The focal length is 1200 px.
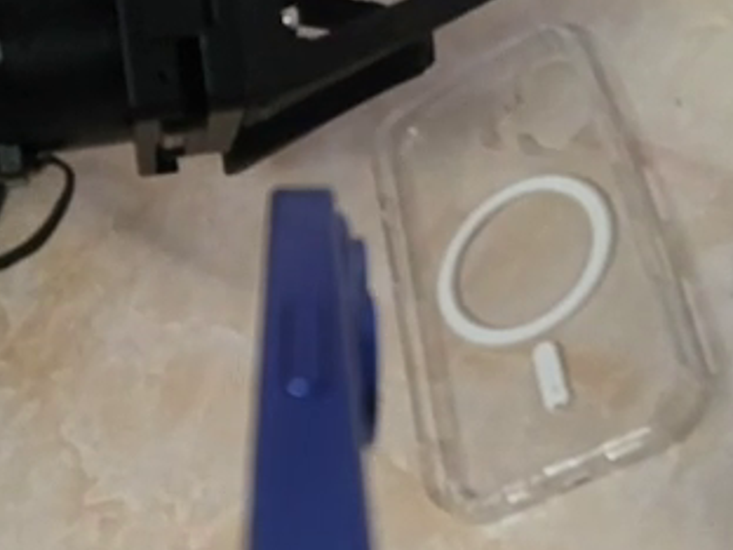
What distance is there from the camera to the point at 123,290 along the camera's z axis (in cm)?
45.6

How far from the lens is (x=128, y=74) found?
0.29 meters

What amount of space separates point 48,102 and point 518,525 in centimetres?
16.4

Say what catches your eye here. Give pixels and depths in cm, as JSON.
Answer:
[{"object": "case", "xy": [548, 276], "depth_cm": 33.2}]

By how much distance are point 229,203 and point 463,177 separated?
107mm

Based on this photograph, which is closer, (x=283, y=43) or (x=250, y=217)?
(x=283, y=43)

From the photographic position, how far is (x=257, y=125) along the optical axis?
1.255 feet

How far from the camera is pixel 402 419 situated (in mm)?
336

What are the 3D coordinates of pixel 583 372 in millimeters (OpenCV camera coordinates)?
(56, 25, 308)

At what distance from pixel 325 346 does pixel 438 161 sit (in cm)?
29.9

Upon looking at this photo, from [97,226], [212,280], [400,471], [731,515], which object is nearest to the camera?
[731,515]

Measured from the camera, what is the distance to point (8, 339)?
491mm

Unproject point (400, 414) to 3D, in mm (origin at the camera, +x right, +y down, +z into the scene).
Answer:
(10, 39, 337)

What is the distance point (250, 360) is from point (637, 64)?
153mm

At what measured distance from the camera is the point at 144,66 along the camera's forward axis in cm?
28.8

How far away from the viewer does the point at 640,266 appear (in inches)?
12.38

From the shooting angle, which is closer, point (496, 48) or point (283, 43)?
point (283, 43)

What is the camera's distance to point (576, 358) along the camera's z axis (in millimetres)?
311
